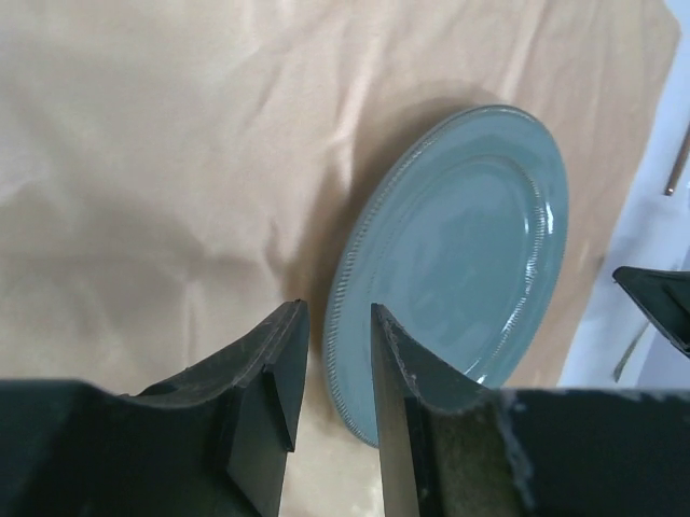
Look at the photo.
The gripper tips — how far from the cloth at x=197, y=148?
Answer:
Approximately 3.1 inches.
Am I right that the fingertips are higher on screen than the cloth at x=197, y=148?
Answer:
No.
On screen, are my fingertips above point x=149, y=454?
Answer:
Yes.
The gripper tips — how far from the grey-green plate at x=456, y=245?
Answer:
Approximately 5.2 inches.
